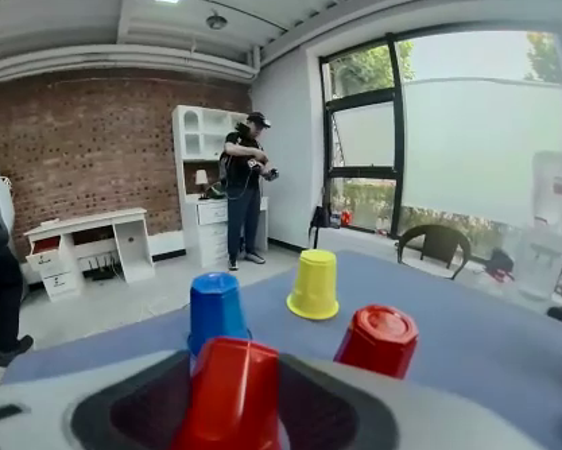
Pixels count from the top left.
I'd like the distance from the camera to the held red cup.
0.07 m
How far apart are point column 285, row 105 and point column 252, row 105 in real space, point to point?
0.68 m
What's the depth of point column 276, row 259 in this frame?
2.54 m
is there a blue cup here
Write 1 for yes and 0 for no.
1
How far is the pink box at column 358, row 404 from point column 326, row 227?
I can't see the pink box here.
